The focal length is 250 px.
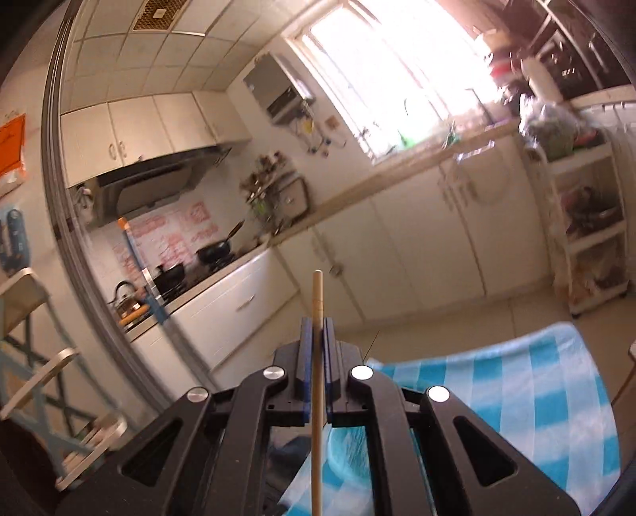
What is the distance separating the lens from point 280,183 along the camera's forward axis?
1831 mm

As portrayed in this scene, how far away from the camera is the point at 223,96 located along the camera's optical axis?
1.717 meters

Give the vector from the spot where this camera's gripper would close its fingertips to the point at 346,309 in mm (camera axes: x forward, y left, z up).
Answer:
(1336, -171, -229)

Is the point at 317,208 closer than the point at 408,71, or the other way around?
the point at 408,71

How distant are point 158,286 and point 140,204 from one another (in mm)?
693

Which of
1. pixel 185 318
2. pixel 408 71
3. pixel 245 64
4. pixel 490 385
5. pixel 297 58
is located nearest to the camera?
pixel 490 385

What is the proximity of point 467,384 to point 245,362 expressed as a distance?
1.112 m

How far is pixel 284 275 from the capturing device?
152.6 cm

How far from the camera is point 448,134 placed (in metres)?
1.166

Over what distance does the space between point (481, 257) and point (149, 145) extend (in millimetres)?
1983

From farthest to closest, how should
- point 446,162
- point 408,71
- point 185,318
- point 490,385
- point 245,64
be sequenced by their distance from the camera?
point 245,64 > point 408,71 > point 185,318 > point 446,162 > point 490,385

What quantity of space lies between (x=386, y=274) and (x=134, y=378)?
4.405 feet

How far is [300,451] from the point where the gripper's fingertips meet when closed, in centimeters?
70.7

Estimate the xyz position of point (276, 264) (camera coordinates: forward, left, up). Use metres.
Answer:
(1.504, 0.254, 0.010)

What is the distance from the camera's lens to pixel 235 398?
0.065m

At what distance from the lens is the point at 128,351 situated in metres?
0.783

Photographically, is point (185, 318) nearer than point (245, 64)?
Yes

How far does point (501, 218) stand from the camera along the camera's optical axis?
2.588 ft

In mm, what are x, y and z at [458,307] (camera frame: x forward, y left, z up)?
(1082, -712, -210)

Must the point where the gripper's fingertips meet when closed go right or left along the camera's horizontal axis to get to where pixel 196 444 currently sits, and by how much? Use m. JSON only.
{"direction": "left", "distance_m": 0.035}

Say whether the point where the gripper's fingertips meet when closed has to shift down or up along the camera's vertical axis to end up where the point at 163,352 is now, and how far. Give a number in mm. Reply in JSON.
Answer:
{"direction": "down", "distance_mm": 349}

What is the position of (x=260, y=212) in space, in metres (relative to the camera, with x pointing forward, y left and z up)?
(1.947, 0.468, 0.439)

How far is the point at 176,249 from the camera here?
1575 mm

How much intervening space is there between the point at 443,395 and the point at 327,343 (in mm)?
53

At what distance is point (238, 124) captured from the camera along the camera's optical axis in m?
1.775

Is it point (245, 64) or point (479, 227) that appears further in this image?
point (245, 64)

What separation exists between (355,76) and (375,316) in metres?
1.613
